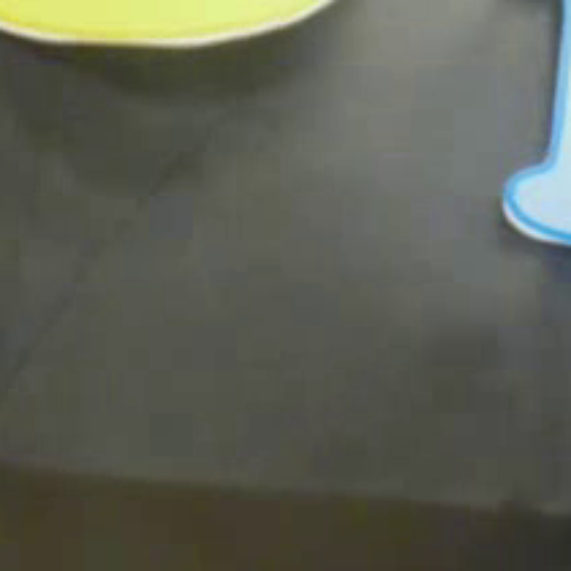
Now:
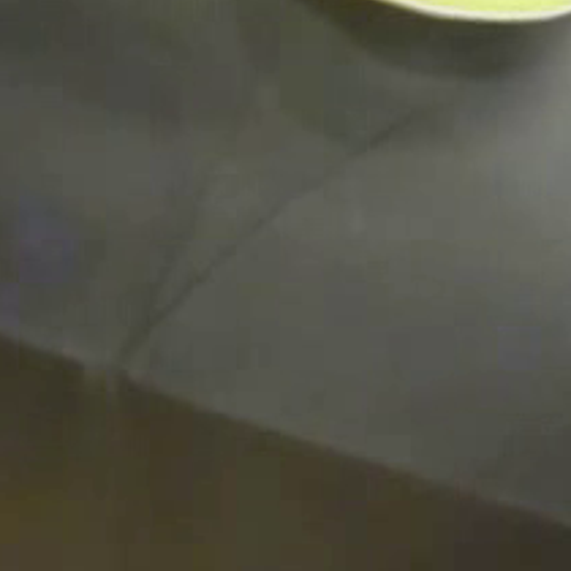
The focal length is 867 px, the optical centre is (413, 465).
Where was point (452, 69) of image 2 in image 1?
[226, 92]
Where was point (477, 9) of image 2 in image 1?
[230, 29]
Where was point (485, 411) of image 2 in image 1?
[328, 412]
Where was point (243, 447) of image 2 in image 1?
[110, 497]
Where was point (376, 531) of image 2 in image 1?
[256, 549]
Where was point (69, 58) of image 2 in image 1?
out of view
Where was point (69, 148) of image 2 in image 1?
out of view
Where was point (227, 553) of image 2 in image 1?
out of view
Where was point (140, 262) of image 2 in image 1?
out of view
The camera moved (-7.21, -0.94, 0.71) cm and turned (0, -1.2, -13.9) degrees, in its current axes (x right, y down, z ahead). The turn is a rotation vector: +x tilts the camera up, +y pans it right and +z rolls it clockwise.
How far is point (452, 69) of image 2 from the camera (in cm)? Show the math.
Same point in image 1: (226, 92)
Lens distortion: too large to triangulate
Depth ~ 50.4 cm
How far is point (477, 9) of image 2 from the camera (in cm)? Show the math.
Same point in image 1: (230, 29)
Lens distortion: too large to triangulate
Depth ~ 49.5 cm
